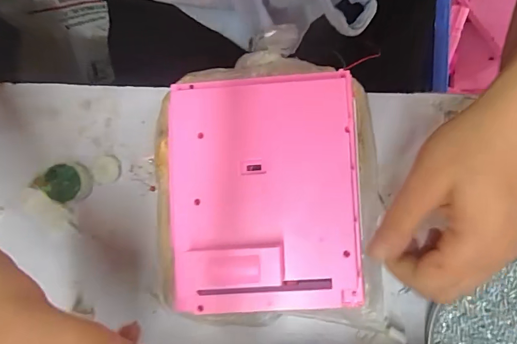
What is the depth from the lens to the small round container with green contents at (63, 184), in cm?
31.5
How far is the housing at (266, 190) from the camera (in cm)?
25.8
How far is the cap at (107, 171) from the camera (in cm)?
32.3
